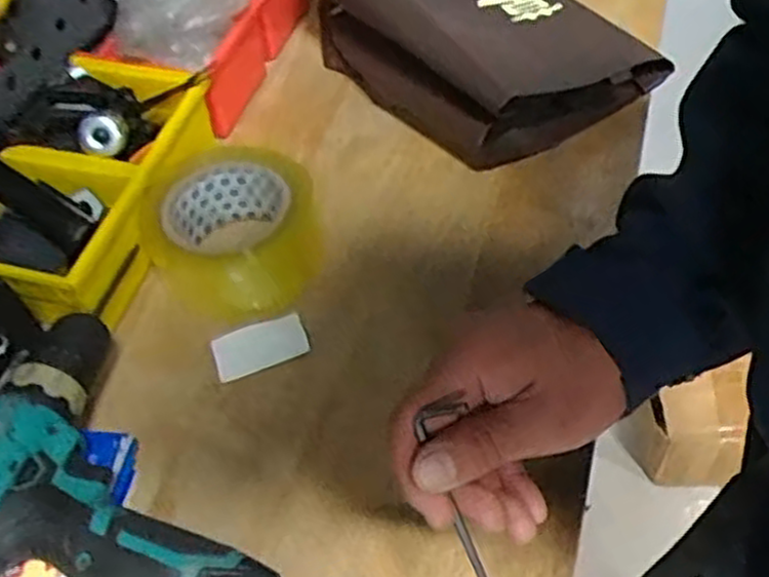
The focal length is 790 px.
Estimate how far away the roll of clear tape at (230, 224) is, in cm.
57.8
